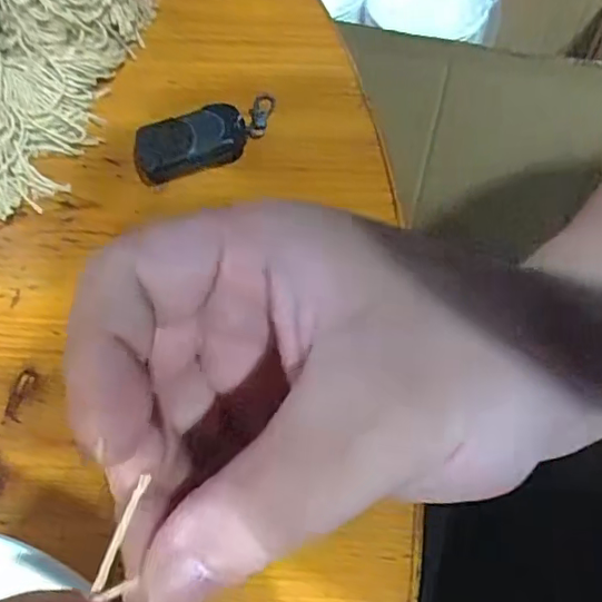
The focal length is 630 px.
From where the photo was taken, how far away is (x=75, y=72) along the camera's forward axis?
0.367m

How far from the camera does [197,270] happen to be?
0.487 ft

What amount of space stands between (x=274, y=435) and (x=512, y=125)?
0.478m

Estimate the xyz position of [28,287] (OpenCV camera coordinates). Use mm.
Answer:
(-143, -7, 328)

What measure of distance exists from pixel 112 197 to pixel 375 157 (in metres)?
0.150

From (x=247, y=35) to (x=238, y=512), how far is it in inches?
13.87

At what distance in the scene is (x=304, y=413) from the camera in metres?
0.131

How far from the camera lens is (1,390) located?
0.987 feet

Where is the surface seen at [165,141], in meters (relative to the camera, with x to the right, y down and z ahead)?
(-0.076, -0.089, 0.353)

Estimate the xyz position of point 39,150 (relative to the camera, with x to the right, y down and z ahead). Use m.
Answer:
(-0.150, -0.086, 0.361)

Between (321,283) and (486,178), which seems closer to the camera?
(321,283)

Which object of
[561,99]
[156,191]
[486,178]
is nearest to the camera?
[156,191]

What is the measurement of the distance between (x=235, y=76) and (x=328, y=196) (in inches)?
4.06

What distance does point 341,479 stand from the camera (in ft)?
0.423

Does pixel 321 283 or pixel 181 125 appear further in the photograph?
pixel 181 125

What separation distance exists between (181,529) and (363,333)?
5.6cm

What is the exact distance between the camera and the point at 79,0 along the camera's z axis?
0.362 m

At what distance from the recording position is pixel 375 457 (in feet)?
0.428

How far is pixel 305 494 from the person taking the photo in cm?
12.7

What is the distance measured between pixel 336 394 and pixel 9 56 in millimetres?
341

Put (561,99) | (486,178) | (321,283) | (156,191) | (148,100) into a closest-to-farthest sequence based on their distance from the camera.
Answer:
(321,283) → (156,191) → (148,100) → (561,99) → (486,178)

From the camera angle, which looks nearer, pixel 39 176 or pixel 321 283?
pixel 321 283

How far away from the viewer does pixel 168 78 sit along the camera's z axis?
390 mm
